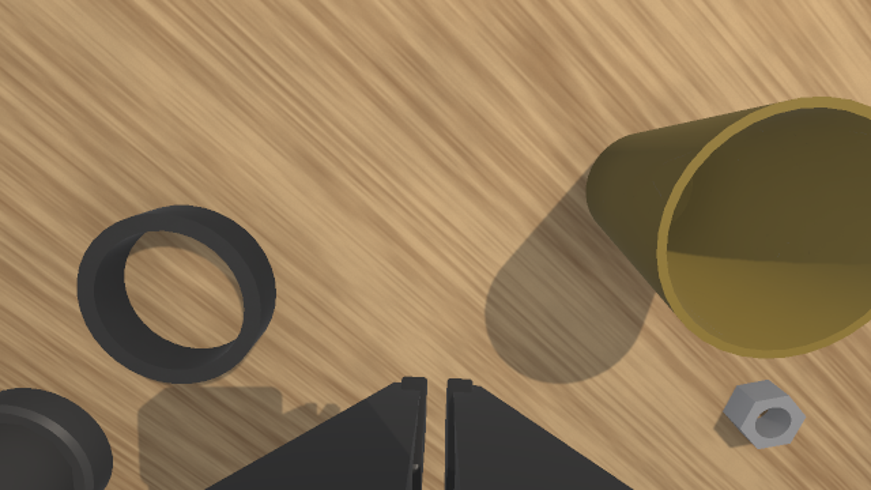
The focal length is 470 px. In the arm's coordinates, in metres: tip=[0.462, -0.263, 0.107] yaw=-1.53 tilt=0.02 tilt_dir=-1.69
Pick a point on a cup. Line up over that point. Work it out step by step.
Cup: pixel (749, 222)
Spot straight below the gripper: (435, 243)
Gap right in the image ≈ 0.137 m
Gap up in the image ≈ 0.025 m
Image right, in the arm's axes = (cos(yaw), sin(yaw)) = (cos(-1.53), sin(-1.53)) = (0.041, -0.999)
Image up, in the arm's axes = (-sin(yaw), cos(yaw)) = (0.999, 0.041)
Move = gap right × image right + gap up × image up = 0.137 × (0.041, -0.999) + 0.025 × (0.999, 0.041) = (0.031, -0.136) m
New position = tip + move = (0.462, -0.263) + (0.031, -0.136) = (0.493, -0.399) m
Length of the move = √(0.031² + (-0.136)²) = 0.139 m
Lined up before the move (within 0.02 m)? 0.139 ≥ 0.02, so no
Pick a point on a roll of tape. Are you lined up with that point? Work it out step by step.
Roll of tape: pixel (128, 327)
Spot straight below the gripper: (435, 243)
Gap right in the image ≈ -0.167 m
Gap up in the image ≈ -0.050 m
Image right, in the arm's axes = (cos(yaw), sin(yaw)) = (cos(-1.53), sin(-1.53)) = (0.041, -0.999)
Image up, in the arm's axes = (-sin(yaw), cos(yaw)) = (0.999, 0.041)
Move = gap right × image right + gap up × image up = -0.167 × (0.041, -0.999) + (-0.050) × (0.999, 0.041) = (-0.057, 0.165) m
New position = tip + move = (0.462, -0.263) + (-0.057, 0.165) = (0.405, -0.098) m
Length of the move = √((-0.057)² + 0.165²) = 0.175 m
Lined up (within 0.02 m)? 0.175 ≥ 0.02, so no
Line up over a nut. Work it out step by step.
Nut: pixel (768, 423)
Spot straight below the gripper: (435, 243)
Gap right in the image ≈ 0.201 m
Gap up in the image ≈ -0.103 m
Image right, in the arm's axes = (cos(yaw), sin(yaw)) = (cos(-1.53), sin(-1.53)) = (0.041, -0.999)
Image up, in the arm's axes = (-sin(yaw), cos(yaw)) = (0.999, 0.041)
Move = gap right × image right + gap up × image up = 0.201 × (0.041, -0.999) + (-0.103) × (0.999, 0.041) = (-0.095, -0.205) m
New position = tip + move = (0.462, -0.263) + (-0.095, -0.205) = (0.367, -0.468) m
Length of the move = √((-0.095)² + (-0.205)²) = 0.226 m
Lined up before the move (within 0.02 m)? 0.226 ≥ 0.02, so no
